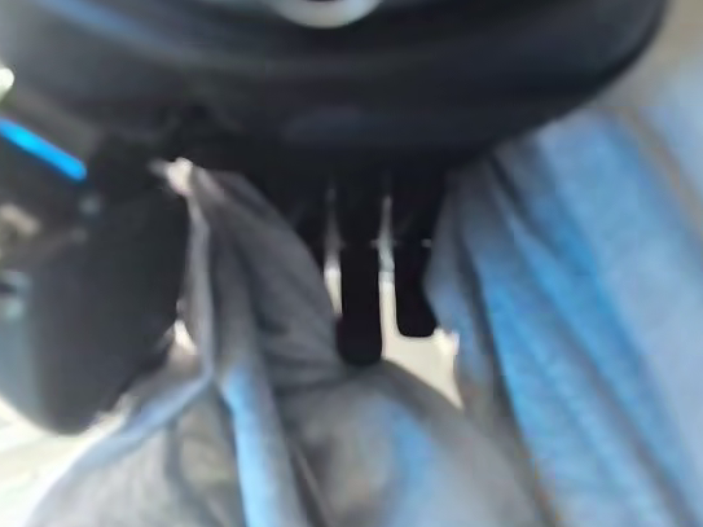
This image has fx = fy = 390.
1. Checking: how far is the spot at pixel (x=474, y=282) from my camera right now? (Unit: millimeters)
82 millimeters.
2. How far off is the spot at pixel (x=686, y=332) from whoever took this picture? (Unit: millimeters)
62 millimeters.
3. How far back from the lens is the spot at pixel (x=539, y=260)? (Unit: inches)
3.0 inches.
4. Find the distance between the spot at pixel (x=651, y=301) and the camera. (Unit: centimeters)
6.4 centimeters.
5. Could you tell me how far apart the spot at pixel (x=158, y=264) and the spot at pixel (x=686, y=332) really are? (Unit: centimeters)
8.4 centimeters.
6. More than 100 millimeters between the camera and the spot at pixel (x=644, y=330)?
No.
